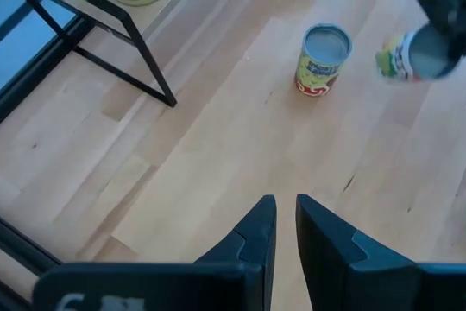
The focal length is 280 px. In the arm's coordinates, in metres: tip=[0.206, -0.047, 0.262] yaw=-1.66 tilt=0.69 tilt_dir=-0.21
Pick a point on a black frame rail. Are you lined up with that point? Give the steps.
Black frame rail: pixel (125, 18)
Spot straight below the gripper: (244, 241)
Offset right in the image ≈ -0.121 m
Offset up in the image ≈ 0.189 m
Image right, in the arm's axes = (cos(yaw), sin(yaw)) = (cos(-1.66), sin(-1.66)) = (-0.089, -0.996)
Image up, in the arm's axes = (-sin(yaw), cos(yaw)) = (0.996, -0.089)
Move = offset right * image right + offset up * image up = -0.121 * (-0.089, -0.996) + 0.189 * (0.996, -0.089) = (0.199, 0.104) m
New position = tip + move = (0.206, -0.047) + (0.199, 0.104) = (0.405, 0.057) m
Length of the move = sqrt(0.199^2 + 0.104^2) = 0.225 m
Lined up (within 0.02 m)? 0.225 >= 0.02, so no
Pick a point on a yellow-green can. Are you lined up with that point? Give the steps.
Yellow-green can: pixel (326, 50)
Spot straight below the gripper: (244, 241)
Offset right in the image ≈ 0.098 m
Offset up in the image ≈ 0.235 m
Image right, in the arm's axes = (cos(yaw), sin(yaw)) = (cos(-1.66), sin(-1.66)) = (-0.089, -0.996)
Image up, in the arm's axes = (-sin(yaw), cos(yaw)) = (0.996, -0.089)
Move = offset right * image right + offset up * image up = 0.098 * (-0.089, -0.996) + 0.235 * (0.996, -0.089) = (0.225, -0.119) m
New position = tip + move = (0.206, -0.047) + (0.225, -0.119) = (0.431, -0.166) m
Length of the move = sqrt(0.225^2 + (-0.119)^2) = 0.255 m
Lined up (within 0.02 m)? 0.255 >= 0.02, so no
